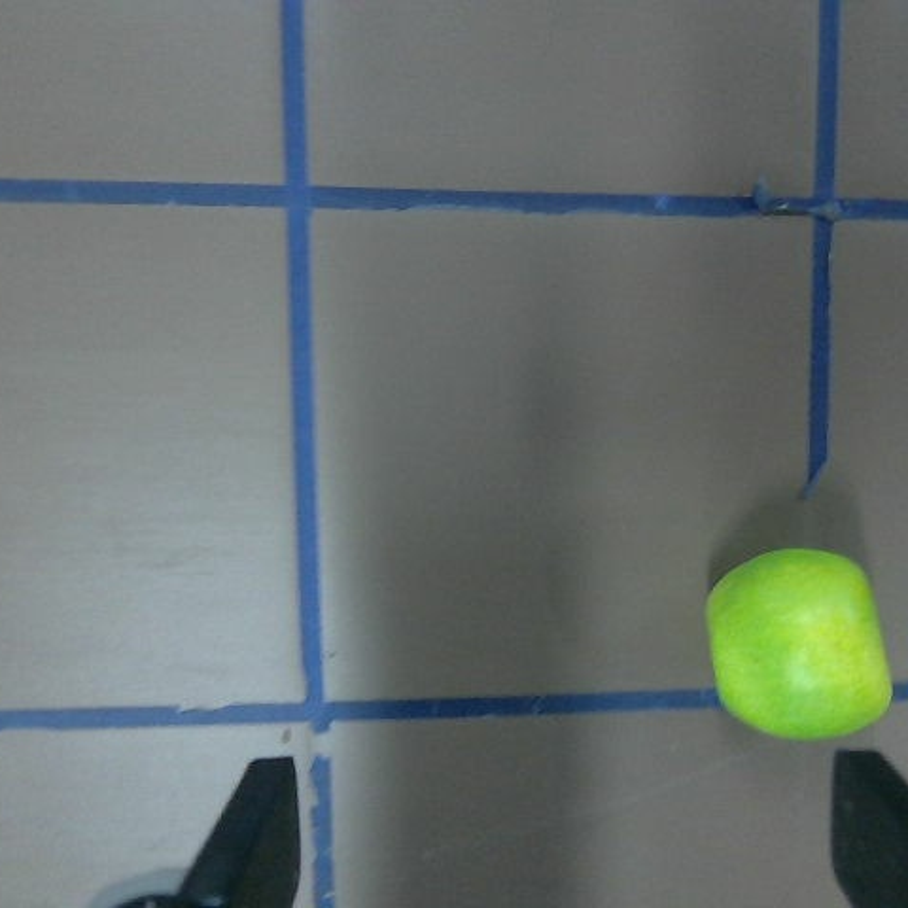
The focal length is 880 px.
- What is the remaining forward travel for the fingers to reach the green apple?
- 204 mm
- Relative to my gripper, is the green apple on the left or the right?
- right
